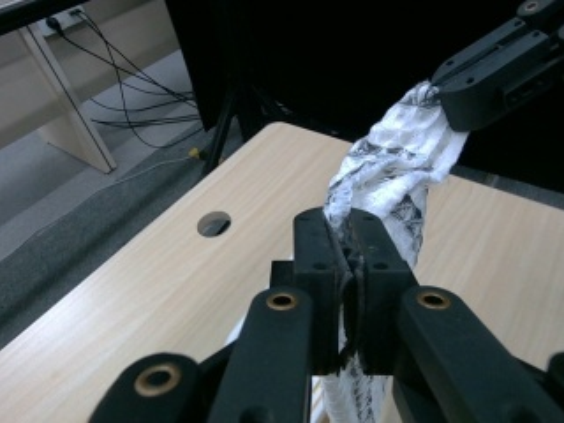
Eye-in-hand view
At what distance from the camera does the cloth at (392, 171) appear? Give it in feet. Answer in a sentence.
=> The cloth at (392, 171) sits about 0.5 ft away.
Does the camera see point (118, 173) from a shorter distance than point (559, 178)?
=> no
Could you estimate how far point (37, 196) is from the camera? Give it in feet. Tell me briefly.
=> Maybe 5.5 ft.
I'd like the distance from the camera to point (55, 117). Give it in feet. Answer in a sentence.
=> It's about 4.8 ft away.
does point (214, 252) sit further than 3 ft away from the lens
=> no
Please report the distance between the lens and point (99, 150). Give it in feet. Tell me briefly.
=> Close to 5.3 ft.
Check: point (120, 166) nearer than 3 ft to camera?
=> no
